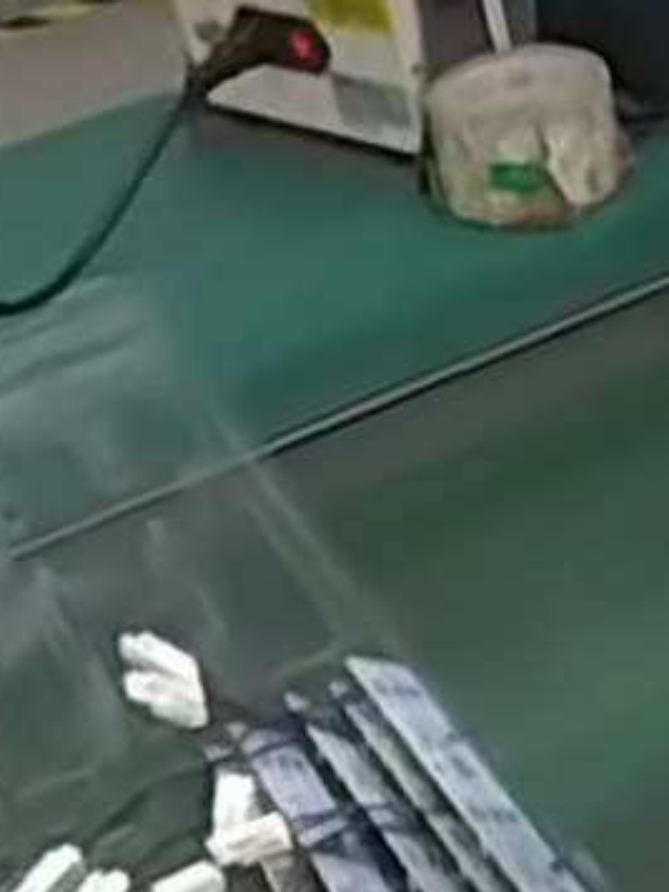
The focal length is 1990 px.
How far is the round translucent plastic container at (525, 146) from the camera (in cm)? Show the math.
Edge pixels: (424, 138), (626, 138)
Actual size ≈ 9.3 cm
Size in pixels = 626 - 424 = 202 px
Depth = focal length * actual size / size in pixels = 1990 * 9.3 / 202 = 91.6 cm
